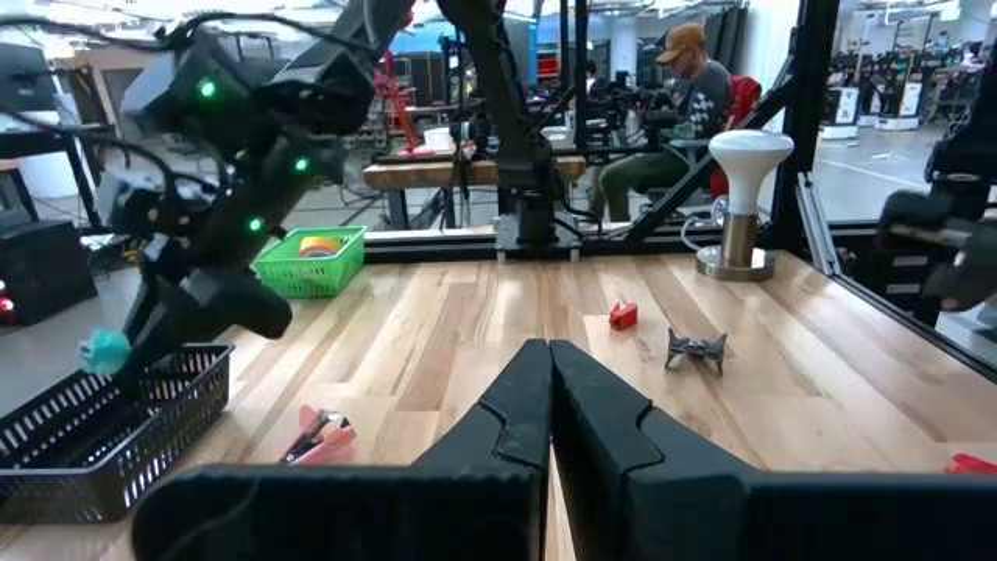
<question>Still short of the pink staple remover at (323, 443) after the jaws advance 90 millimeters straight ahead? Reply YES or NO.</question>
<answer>YES</answer>
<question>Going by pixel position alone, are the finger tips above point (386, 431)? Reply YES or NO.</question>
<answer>YES</answer>
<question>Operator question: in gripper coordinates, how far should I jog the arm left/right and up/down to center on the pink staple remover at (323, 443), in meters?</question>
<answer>0.145 meters left; 0.183 meters down</answer>
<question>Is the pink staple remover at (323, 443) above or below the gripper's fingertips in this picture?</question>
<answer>below</answer>
